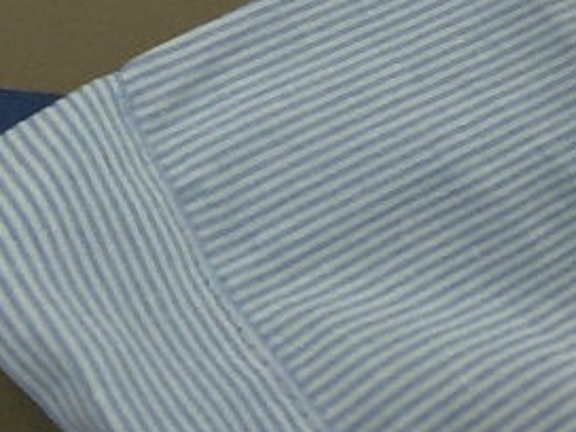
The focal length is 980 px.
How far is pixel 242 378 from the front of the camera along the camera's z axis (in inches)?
6.47

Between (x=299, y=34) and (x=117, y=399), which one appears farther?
(x=299, y=34)

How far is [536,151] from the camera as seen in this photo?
0.196 m

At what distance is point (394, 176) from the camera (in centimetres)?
18.6

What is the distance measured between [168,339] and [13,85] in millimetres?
54

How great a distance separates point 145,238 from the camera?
0.555 feet

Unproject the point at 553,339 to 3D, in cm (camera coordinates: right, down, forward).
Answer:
(4.8, 2.2, 18.4)

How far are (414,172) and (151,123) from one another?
0.165 ft

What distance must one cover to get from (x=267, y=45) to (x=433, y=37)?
0.114ft

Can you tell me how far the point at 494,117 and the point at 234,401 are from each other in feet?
0.253

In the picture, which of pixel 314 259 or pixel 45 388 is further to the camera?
pixel 314 259

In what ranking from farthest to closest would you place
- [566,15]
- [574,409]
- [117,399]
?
1. [566,15]
2. [574,409]
3. [117,399]

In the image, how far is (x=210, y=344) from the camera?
16.6 centimetres

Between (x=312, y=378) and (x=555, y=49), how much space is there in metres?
0.088

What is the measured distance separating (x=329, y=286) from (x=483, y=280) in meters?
0.031

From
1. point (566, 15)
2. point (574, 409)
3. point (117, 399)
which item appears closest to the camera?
point (117, 399)

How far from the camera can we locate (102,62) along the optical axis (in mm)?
181

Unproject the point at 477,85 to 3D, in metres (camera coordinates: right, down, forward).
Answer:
(0.038, -0.026, 0.196)

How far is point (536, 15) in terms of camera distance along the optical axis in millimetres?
204

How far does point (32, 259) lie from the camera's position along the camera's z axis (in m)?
0.161

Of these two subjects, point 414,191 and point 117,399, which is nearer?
point 117,399

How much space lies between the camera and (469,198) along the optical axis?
0.621ft

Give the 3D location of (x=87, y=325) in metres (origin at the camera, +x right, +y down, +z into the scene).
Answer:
(-0.032, 0.017, 0.160)
